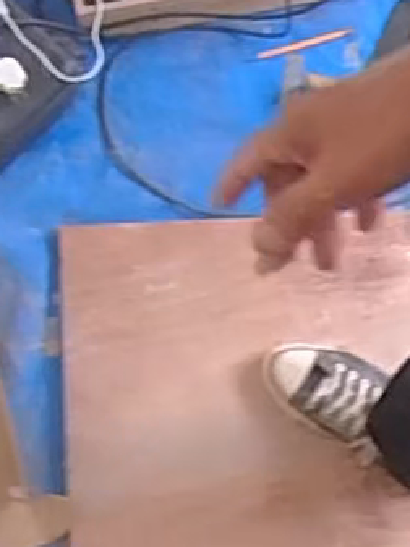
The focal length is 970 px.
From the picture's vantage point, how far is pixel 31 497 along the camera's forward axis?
1.23m

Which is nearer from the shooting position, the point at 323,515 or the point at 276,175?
the point at 276,175

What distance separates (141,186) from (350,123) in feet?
2.86

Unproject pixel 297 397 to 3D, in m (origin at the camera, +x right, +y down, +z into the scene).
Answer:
(0.118, 0.160, 1.272)

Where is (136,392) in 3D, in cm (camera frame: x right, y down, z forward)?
(-9.1, 15.7, 128.3)

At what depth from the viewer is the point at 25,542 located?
1224 millimetres

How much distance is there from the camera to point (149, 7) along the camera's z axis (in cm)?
133.4

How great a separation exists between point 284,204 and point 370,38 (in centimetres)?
101.4

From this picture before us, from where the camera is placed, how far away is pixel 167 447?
1.27 m

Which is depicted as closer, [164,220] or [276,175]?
[276,175]

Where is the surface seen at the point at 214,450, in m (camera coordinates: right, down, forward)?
(0.012, 0.229, 1.269)

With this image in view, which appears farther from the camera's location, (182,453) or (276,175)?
(182,453)

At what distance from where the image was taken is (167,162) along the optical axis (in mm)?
1353

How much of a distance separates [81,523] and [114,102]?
0.58 meters

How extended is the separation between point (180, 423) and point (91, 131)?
0.43 metres

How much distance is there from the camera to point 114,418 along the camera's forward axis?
1.27 m

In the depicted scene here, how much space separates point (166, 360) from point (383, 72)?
2.860 ft

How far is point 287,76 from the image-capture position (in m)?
1.41

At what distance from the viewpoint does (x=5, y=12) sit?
123.5cm

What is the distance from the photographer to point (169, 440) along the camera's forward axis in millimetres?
1269

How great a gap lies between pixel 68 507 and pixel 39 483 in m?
0.05
